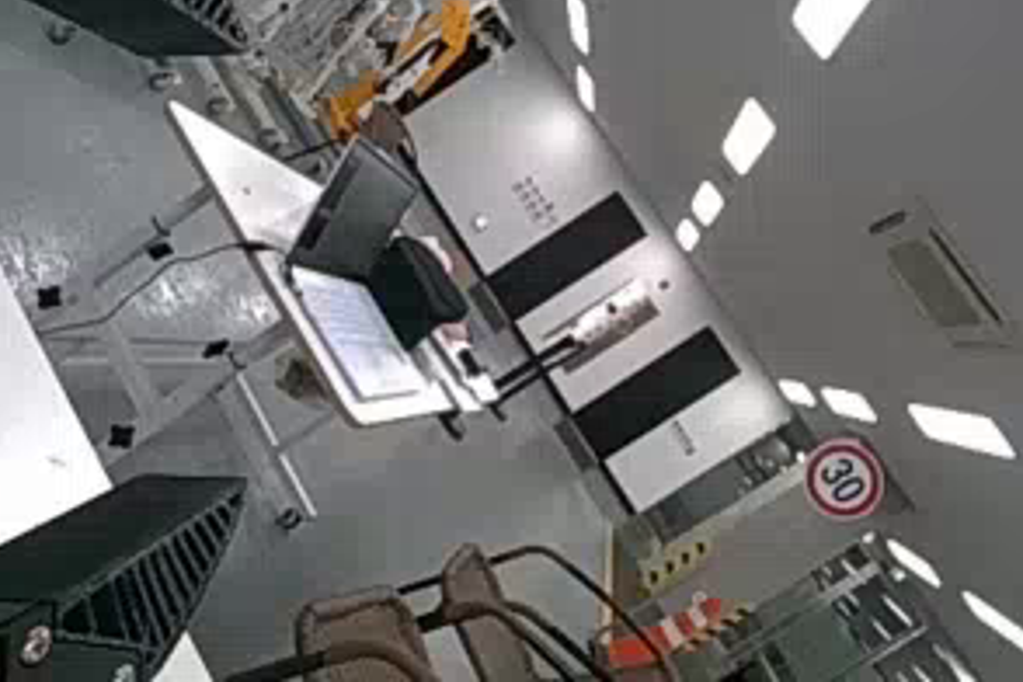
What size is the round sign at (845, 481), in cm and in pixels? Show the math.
Physical size ≈ 45.1 cm
Edges: (845, 440), (845, 516)
Size in pixels = 516 - 440 = 76 px
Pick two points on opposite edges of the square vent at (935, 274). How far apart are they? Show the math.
Physical size ≈ 82.4 cm
Edges: (891, 214), (987, 346)
Size in pixels = √((987 - 891)² + (346 - 214)²) = 163 px
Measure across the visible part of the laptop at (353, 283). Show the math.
Physical size ≈ 37.8 cm
Edges: (347, 155), (360, 395)
Size in pixels = √((360 - 347)² + (395 - 155)²) = 240 px
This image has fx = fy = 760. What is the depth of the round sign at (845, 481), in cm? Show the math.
Distance from the camera = focal length · physical size / size in pixels = 760 · 45.1 / 76 = 451.0 cm
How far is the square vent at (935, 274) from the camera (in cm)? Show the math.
Distance from the camera = focal length · physical size / size in pixels = 760 · 82.4 / 163 = 384.2 cm
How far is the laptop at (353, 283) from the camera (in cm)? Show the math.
Distance from the camera = focal length · physical size / size in pixels = 760 · 37.8 / 240 = 119.7 cm
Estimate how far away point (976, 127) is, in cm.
298.8
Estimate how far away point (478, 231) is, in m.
9.068
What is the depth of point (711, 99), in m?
5.489
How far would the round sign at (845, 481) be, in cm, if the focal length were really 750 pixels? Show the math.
Distance from the camera = focal length · physical size / size in pixels = 750 · 45.1 / 76 = 445.1 cm
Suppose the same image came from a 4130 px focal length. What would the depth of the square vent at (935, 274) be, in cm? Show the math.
Distance from the camera = focal length · physical size / size in pixels = 4130 · 82.4 / 163 = 2087.8 cm
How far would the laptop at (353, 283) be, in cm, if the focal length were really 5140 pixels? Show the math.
Distance from the camera = focal length · physical size / size in pixels = 5140 · 37.8 / 240 = 809.5 cm
